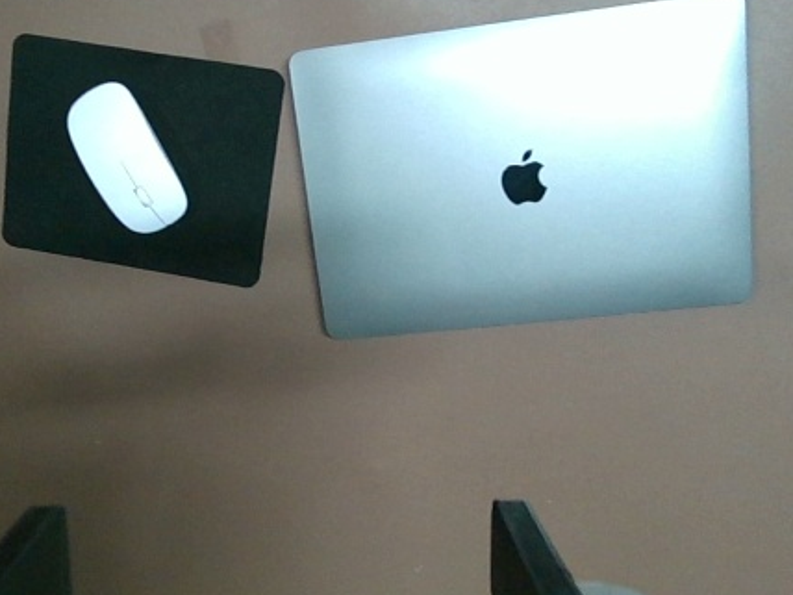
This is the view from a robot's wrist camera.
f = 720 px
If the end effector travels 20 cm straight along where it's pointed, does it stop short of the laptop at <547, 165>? Yep
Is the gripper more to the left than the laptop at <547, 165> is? Yep
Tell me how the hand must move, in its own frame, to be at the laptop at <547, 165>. Right 16.1 cm, up 8.9 cm, forward 34.1 cm
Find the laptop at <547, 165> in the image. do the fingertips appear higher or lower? Lower
